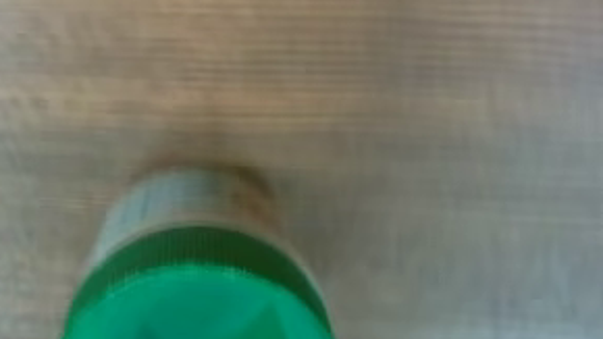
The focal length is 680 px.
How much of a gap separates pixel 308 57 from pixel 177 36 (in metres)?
0.041

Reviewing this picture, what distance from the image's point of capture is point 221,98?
8.38 inches

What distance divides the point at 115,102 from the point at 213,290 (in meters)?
0.092

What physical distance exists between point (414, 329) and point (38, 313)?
132 millimetres

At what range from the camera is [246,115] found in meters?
0.216

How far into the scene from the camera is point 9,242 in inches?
8.42

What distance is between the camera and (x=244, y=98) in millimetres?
214

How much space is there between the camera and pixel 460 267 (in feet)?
0.788

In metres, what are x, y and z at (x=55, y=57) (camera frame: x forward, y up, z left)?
(0.201, 0.035, 0.076)

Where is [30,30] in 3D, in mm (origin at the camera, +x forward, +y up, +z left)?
(198, 43, 83)

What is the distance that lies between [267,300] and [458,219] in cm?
11.1

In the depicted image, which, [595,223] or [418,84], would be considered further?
[595,223]

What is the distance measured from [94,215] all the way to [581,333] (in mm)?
173

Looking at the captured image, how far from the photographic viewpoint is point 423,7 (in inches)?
8.49

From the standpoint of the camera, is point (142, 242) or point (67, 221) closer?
point (142, 242)

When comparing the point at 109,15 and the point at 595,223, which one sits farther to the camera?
the point at 595,223

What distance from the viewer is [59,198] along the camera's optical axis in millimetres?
213

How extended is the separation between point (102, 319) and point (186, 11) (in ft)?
0.343

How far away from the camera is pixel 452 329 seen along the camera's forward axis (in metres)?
0.246

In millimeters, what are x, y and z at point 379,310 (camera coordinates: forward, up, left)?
(240, -49, -26)

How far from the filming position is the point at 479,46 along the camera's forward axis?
221 mm

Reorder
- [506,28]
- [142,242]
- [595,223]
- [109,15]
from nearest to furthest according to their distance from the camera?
[142,242] < [109,15] < [506,28] < [595,223]

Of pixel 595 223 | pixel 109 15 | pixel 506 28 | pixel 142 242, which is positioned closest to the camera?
pixel 142 242
